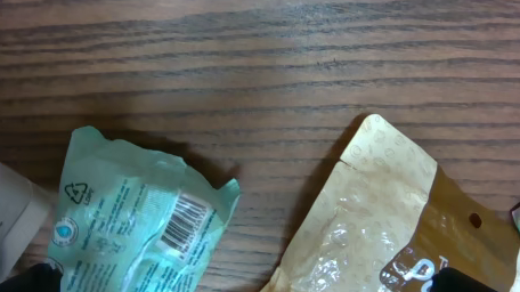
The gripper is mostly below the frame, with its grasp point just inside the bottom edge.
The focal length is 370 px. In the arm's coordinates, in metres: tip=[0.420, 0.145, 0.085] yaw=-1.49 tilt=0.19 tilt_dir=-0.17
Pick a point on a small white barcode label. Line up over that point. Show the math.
Small white barcode label: at (191, 213)
Where the gripper would land: (246, 176)
Error right in the image: about -0.025 m
Error up in the image: about -0.010 m
Image right, in the arm's axes = (cos(yaw), sin(yaw)) = (cos(-1.49), sin(-1.49)) = (0.081, -0.997)
Image up, in the arm's axes = (-sin(yaw), cos(yaw)) = (0.997, 0.081)
Move = error right * image right + error up * image up = -0.025 * (0.081, -0.997) + (-0.010) * (0.997, 0.081) = (-0.012, 0.024) m
Target = tip + move = (0.420, 0.145) + (-0.012, 0.024) = (0.408, 0.169) m
Distance to move = sqrt((-0.012)^2 + 0.024^2) = 0.027 m
Already lined up (within 0.02 m)? 0.027 >= 0.02, so no
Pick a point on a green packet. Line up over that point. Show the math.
Green packet: at (145, 215)
Where the gripper would land: (246, 176)
Error right in the image: about -0.045 m
Error up in the image: about -0.010 m
Image right, in the arm's axes = (cos(yaw), sin(yaw)) = (cos(-1.49), sin(-1.49)) = (0.081, -0.997)
Image up, in the arm's axes = (-sin(yaw), cos(yaw)) = (0.997, 0.081)
Move = error right * image right + error up * image up = -0.045 * (0.081, -0.997) + (-0.010) * (0.997, 0.081) = (-0.014, 0.044) m
Target = tip + move = (0.420, 0.145) + (-0.014, 0.044) = (0.406, 0.189) m
Distance to move = sqrt((-0.014)^2 + 0.044^2) = 0.046 m
Already lined up (within 0.02 m)? 0.046 >= 0.02, so no
